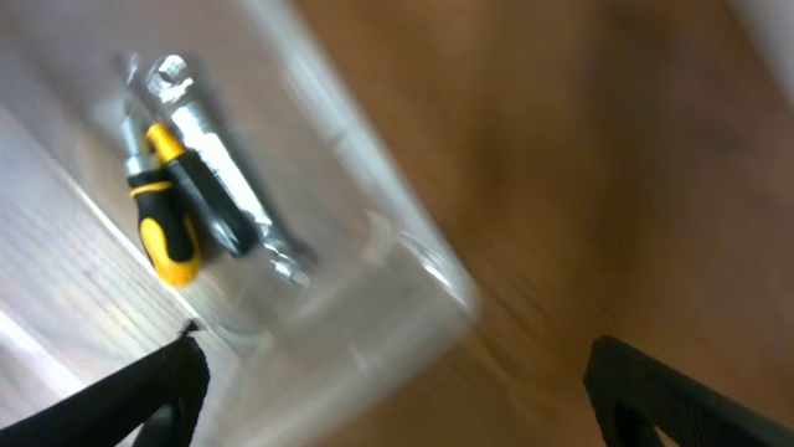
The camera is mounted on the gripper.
lateral delta fingertips to the fat yellow-and-black screwdriver at [166, 230]
A: 5.6in left
B: 5.6in right
Answer:
A
How far must the jaws travel forward to reach the level of the fat yellow-and-black screwdriver at [166, 230]?
A: 3.7in
B: 6.0in
Answer:
B
